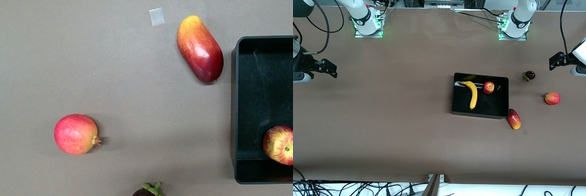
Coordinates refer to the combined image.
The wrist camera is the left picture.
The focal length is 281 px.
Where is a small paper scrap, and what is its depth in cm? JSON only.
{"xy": [156, 16], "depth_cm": 52.3}
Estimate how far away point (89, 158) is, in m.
0.578
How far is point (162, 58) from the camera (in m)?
0.536
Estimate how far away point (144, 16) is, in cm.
52.4
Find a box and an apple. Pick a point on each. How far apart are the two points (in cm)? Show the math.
Box: at (235, 118), depth ≈ 46.8 cm
Apple: at (285, 145), depth ≈ 49.3 cm
Offset in the image plane ≈ 10.6 cm
Depth offset = 49.3 − 46.8 = 2.5 cm
Straight-line distance = √(offset in the image plane² + depth offset²) = √(10.6² + 2.5²) = 10.9 cm
